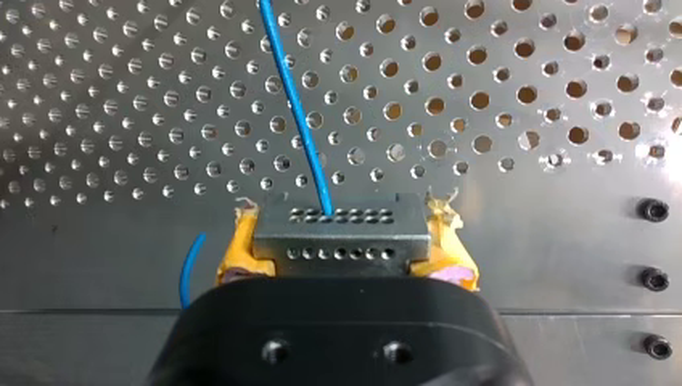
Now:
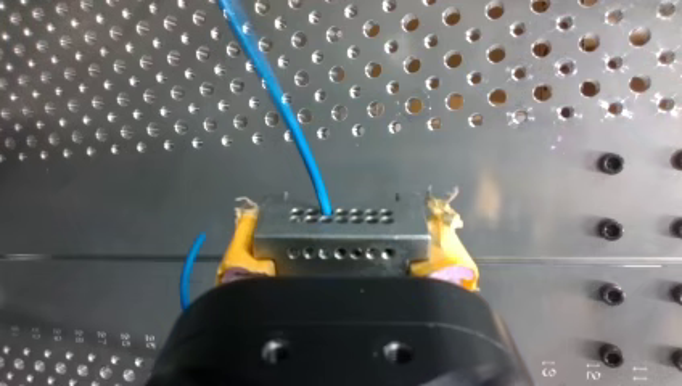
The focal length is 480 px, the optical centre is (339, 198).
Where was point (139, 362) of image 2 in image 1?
out of view
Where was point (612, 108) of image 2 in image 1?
[653, 152]
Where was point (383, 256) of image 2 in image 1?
moved
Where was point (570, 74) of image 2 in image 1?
[607, 116]
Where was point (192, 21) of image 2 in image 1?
[190, 59]
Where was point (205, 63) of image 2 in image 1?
[206, 104]
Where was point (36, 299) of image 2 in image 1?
[25, 357]
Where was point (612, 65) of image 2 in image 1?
[652, 106]
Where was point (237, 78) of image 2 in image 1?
[242, 119]
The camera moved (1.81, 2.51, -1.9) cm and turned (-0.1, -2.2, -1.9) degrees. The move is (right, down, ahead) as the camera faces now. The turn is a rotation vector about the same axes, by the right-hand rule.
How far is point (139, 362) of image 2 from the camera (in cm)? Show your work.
Match in image 1: out of view, so can't triangulate
Depth ≈ 32.1 cm
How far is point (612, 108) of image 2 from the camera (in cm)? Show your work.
Match in image 1: (653, 152)
Lens distortion: small
With the camera's turn undone = (653, 152) rotated by (0.1, 2.2, 1.9) degrees = (681, 161)
Shift in x = 681 − 612 = 69 px
Pixels from centre = 681 − 339 = 342 px
Depth = (focal length × move right − pixels from centre × move ahead) / shift = (480 × 1.81 − 342 × (-1.9)) / 69 = (868.8 − (-649.8)) / 69 = 1518.6 / 69 = 22.0 cm
